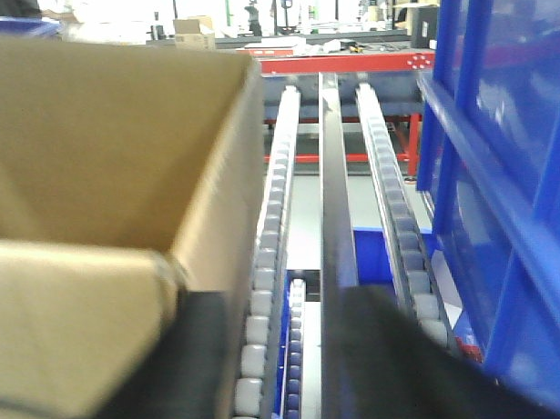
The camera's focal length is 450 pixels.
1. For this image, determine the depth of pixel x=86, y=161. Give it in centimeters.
42.7 cm.
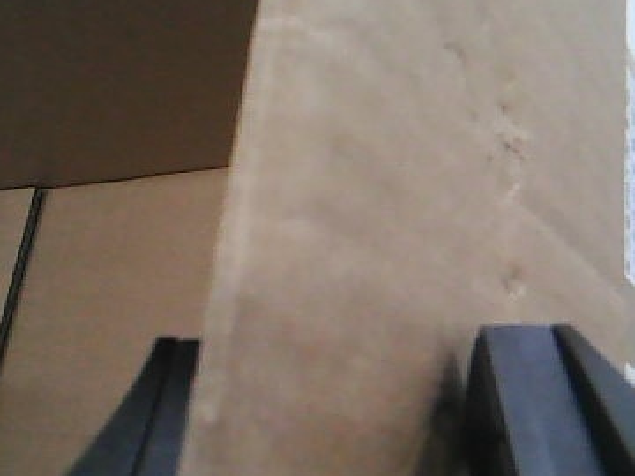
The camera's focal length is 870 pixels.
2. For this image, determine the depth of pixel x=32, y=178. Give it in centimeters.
42.9 cm.
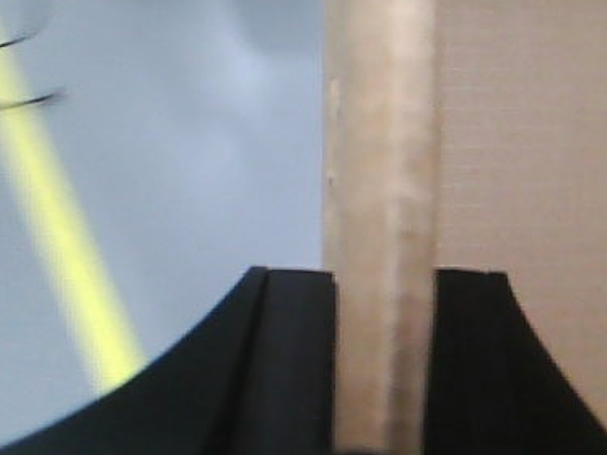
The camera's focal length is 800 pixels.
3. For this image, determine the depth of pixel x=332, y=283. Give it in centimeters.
10.6 cm.
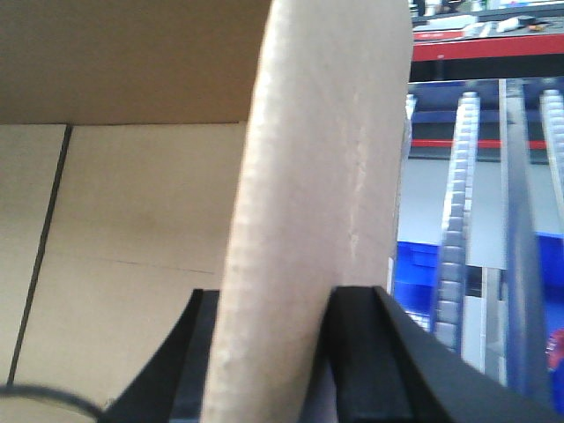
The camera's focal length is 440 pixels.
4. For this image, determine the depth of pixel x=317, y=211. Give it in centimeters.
9.4 cm.
